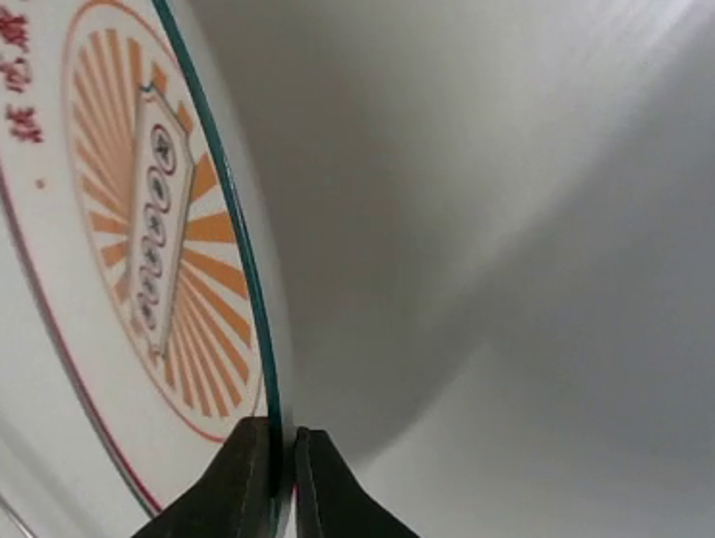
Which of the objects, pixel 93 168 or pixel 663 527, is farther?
pixel 93 168

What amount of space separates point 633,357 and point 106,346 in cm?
17.3

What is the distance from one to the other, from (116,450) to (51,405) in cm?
5.0

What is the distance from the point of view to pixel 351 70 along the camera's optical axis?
0.648ft

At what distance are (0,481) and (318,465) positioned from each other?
0.314 m

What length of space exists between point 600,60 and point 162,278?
127 mm

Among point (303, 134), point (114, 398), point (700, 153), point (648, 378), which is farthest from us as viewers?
point (114, 398)

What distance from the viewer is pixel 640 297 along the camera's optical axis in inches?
7.16

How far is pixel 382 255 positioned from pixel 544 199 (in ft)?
0.155

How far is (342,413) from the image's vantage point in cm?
23.8

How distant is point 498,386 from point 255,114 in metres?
0.101

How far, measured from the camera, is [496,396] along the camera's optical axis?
0.210m

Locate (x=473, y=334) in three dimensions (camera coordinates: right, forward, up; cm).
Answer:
(3.1, 20.6, -1.8)

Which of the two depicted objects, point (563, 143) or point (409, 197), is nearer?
point (563, 143)

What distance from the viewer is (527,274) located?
0.193 meters

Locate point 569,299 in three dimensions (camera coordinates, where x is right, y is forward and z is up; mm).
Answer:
(51, 190, -8)

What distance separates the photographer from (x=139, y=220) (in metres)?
0.216

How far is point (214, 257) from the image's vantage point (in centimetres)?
18.8

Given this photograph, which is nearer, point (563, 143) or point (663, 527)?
point (563, 143)

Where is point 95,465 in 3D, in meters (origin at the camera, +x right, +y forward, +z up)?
(-0.114, 0.317, -0.086)

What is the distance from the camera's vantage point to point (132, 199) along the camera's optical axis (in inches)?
8.48

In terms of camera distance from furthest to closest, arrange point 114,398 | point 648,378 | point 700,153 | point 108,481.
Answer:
point 108,481
point 114,398
point 648,378
point 700,153

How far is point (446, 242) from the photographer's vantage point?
201mm
